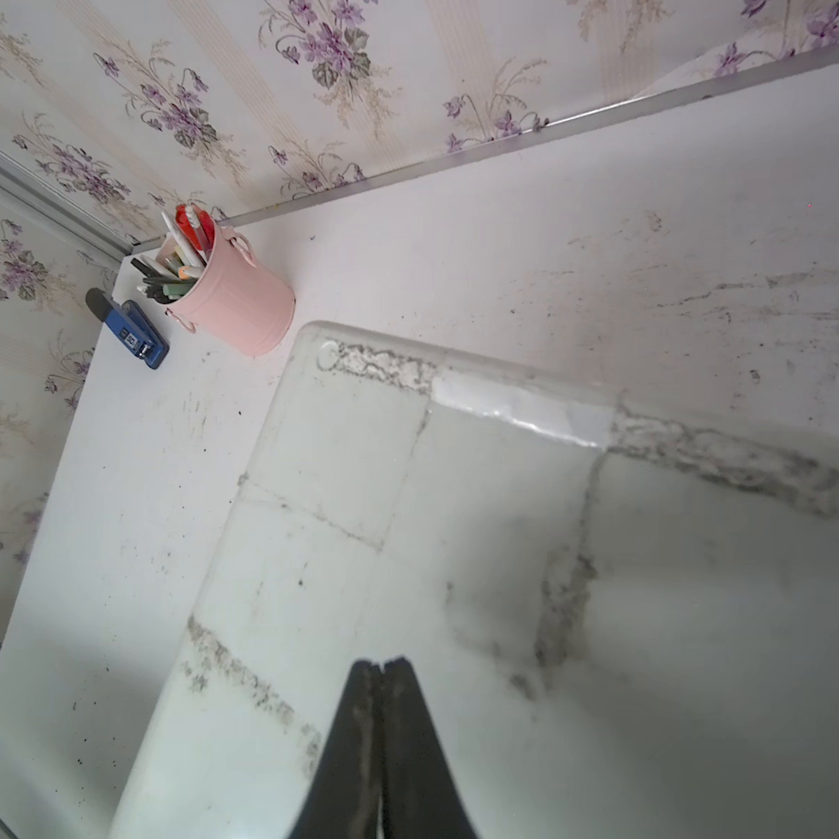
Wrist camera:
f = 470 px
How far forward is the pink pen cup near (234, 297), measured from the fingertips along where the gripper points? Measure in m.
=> Around 0.397 metres to go.
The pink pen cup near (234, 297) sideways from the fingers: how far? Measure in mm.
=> About 139 millimetres to the left, I think.
